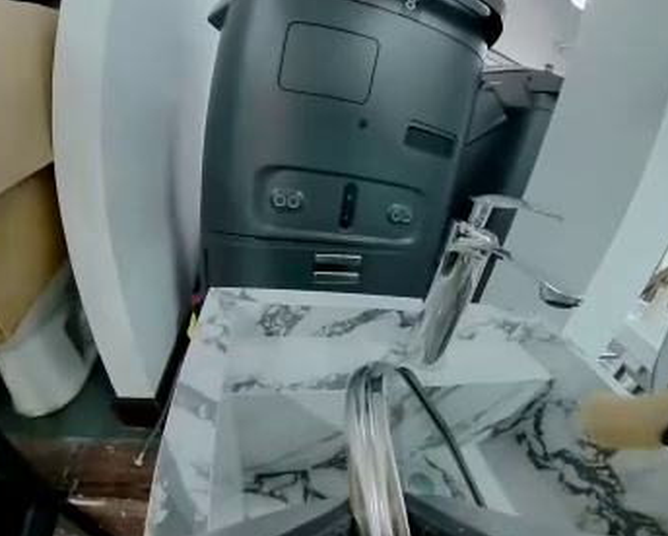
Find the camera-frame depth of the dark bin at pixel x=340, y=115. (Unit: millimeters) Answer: About 550 mm.
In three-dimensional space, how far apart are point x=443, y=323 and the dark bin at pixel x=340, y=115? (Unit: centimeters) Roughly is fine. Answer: Somewhere around 45 cm.
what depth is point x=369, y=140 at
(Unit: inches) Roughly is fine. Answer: About 23 in.
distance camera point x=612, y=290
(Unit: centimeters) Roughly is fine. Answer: The depth is 41 cm.
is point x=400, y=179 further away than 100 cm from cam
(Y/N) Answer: N
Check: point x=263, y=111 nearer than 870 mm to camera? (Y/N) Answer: Y
